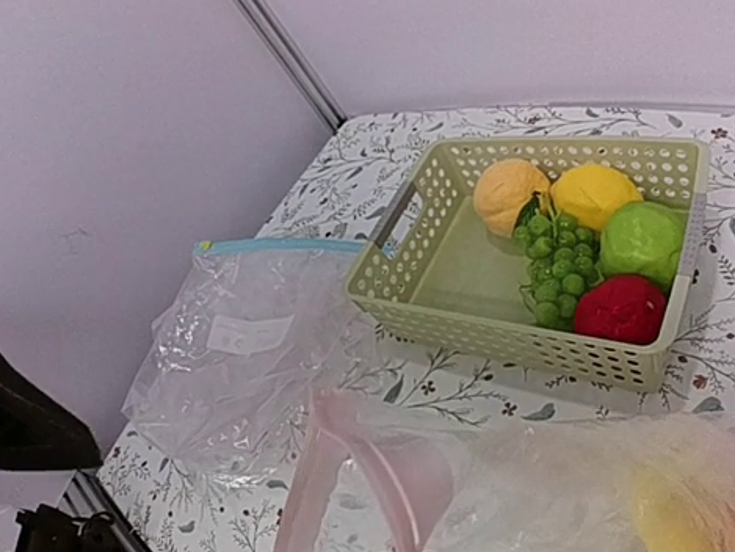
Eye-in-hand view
Estimate the camera's range to the point at (262, 69). Give it in inches. Digits only. -> 33.2
What is the distance between the camera and the point at (356, 115) (inches)? Digits only. -> 35.9
From the camera, how far is the point at (181, 369) (inches)? Digits only. -> 22.3
Tell me the distance from the viewpoint to the point at (323, 159). Give it in inches. Digits only. -> 33.6
Is it the case that the point at (361, 402) lies farther from the camera than the point at (129, 168)? -> no
what depth is the point at (223, 392) at
Give it in inches. Digits only. -> 20.6
